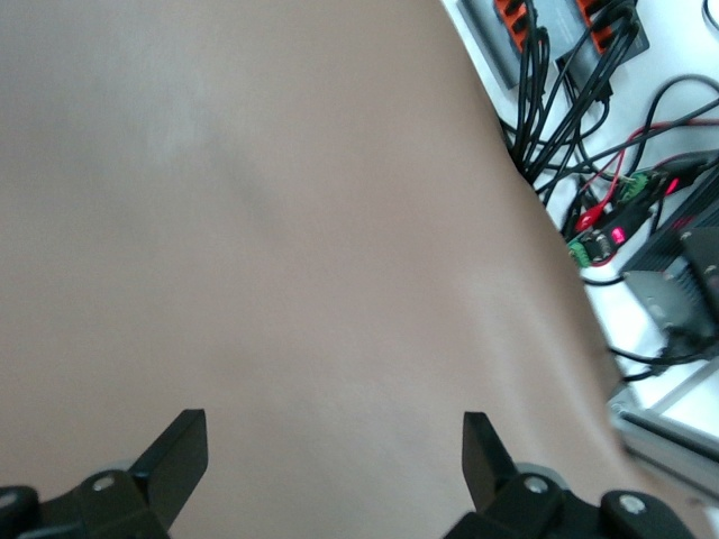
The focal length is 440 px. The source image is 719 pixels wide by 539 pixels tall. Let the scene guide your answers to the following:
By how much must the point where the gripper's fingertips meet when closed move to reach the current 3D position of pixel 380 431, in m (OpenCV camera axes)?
(0.025, 0.071, 0.204)

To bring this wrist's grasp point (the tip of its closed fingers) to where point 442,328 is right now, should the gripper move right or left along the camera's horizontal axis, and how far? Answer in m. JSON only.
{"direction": "right", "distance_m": 0.079}

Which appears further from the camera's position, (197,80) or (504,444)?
(504,444)

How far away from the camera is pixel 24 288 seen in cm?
31.1

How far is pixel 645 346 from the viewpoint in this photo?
0.423 meters

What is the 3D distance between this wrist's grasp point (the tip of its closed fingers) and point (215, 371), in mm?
205

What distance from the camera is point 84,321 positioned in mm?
319

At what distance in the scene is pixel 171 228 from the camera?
0.329 meters

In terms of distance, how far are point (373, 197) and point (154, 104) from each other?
18.0cm

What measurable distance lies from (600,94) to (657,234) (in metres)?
0.143

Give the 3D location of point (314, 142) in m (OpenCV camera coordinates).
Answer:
(-0.039, -0.106, 0.349)

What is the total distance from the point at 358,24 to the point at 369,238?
17.5cm

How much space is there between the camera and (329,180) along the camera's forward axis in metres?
0.353

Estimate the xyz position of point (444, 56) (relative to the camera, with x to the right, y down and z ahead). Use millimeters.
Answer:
(70, -187, 372)

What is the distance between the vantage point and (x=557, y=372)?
40.3 centimetres

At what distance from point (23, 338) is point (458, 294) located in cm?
33.7

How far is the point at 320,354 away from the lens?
0.356 m

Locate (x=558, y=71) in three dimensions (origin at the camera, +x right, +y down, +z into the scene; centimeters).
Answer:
(17.9, -18.6, 39.5)

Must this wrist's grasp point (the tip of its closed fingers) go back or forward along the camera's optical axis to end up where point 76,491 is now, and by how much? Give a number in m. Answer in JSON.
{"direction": "back", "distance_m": 0.062}

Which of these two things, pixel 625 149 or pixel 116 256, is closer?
pixel 116 256

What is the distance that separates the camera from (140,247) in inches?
12.80

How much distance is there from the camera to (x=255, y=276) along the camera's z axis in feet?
1.125

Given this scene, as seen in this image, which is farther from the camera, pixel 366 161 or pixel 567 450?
pixel 567 450

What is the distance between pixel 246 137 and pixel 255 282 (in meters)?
0.113

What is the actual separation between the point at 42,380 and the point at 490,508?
13.53 inches
